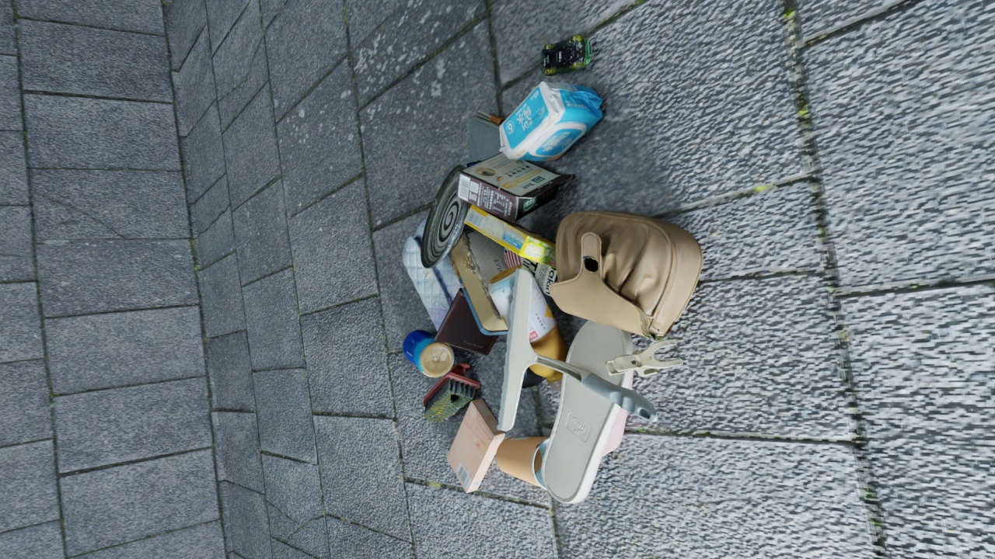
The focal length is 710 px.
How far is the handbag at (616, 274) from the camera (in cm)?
89.5
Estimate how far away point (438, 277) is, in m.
1.215
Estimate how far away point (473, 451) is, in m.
1.242
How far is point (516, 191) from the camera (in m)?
0.990
